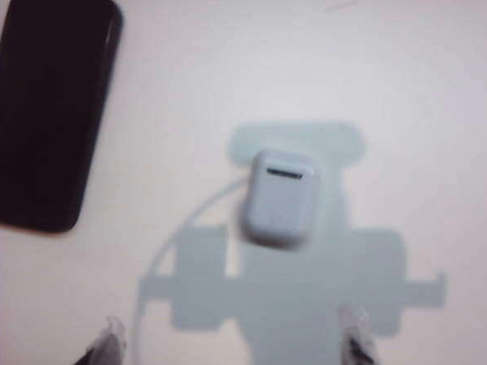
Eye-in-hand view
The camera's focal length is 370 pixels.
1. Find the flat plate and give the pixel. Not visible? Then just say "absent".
absent
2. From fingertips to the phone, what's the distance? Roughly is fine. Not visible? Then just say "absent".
Looks like 23 cm.
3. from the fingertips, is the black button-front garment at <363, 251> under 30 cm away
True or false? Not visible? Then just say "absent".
absent
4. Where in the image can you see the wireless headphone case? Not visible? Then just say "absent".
<280, 198>
